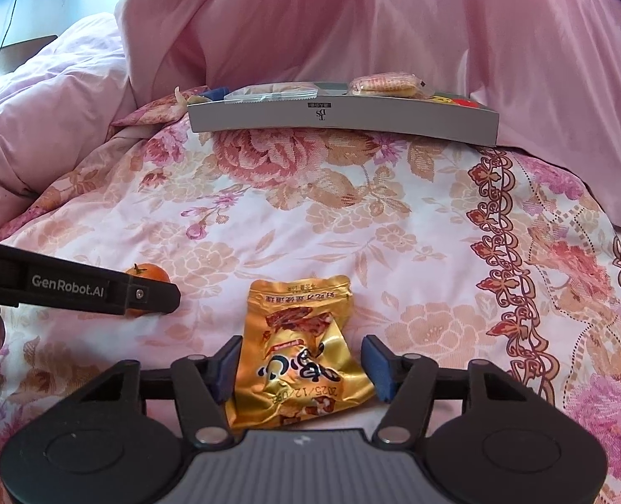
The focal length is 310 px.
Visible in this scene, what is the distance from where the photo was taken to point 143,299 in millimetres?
134

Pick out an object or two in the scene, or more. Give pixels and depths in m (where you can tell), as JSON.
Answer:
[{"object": "shallow grey box", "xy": [343, 116], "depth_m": 0.279}, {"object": "mandarin", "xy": [152, 271]}, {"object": "gold snack packet", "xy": [301, 348], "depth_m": 0.122}]

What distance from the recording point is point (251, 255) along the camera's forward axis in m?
0.226

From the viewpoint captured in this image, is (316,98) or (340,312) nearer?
(340,312)

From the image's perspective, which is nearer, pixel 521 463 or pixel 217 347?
pixel 521 463

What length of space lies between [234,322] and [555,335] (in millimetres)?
199

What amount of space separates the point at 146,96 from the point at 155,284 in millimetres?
409

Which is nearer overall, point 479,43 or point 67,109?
point 67,109

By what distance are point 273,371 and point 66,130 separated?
17.73 inches

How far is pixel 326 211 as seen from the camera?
277 mm

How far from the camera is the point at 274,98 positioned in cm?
28.0

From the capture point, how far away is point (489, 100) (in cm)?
39.8

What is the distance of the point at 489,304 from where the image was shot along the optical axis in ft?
0.567

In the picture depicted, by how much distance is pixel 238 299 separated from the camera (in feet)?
0.595

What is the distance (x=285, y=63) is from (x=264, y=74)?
0.162 feet

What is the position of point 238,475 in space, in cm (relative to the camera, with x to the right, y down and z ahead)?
(-1.2, 3.9, 4.3)

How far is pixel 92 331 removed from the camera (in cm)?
14.5

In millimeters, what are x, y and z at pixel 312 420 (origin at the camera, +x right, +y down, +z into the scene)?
(1, 64, 106)
